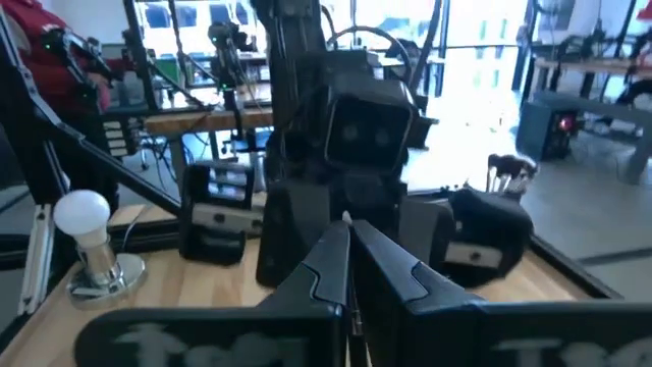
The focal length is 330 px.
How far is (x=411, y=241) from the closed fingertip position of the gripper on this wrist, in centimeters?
5.2

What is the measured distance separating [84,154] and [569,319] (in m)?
0.58

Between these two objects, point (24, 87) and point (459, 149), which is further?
point (459, 149)

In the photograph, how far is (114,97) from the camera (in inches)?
65.89

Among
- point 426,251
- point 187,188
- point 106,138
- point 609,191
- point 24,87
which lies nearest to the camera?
point 426,251

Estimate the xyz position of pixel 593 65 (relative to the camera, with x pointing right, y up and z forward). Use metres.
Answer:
(2.352, 1.000, 2.861)

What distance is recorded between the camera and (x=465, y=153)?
3166 mm

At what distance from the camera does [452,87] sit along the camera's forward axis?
443.2 centimetres

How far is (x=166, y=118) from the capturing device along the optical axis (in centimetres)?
148.9

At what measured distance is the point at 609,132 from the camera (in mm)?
2831

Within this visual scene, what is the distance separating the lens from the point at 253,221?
0.18 meters

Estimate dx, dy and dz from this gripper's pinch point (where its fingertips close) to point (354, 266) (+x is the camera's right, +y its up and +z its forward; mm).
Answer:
(-2, -6, -15)

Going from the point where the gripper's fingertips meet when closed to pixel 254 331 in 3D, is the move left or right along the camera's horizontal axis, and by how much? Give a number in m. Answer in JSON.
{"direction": "left", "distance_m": 0.018}

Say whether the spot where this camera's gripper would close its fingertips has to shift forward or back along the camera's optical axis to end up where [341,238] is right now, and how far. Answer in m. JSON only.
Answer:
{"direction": "back", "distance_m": 0.019}

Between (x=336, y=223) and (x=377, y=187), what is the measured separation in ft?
0.30

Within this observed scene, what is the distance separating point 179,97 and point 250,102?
0.44 m

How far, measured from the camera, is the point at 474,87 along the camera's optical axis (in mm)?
4355

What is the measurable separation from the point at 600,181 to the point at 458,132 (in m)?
1.50

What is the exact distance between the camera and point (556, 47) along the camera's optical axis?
3.31 meters

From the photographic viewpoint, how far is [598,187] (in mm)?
2509

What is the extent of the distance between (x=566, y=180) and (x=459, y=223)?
3073 mm

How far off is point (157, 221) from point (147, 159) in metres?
2.67

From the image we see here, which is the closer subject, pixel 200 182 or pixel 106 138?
pixel 200 182

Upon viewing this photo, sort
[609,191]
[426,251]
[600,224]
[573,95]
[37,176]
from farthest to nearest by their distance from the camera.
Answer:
[573,95], [609,191], [600,224], [37,176], [426,251]

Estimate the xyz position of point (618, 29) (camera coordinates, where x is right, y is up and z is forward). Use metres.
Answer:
(2.704, 1.386, 3.012)

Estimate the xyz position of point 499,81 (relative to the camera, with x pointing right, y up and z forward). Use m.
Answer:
(2.256, 1.277, 4.229)

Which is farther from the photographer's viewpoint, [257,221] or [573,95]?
[573,95]
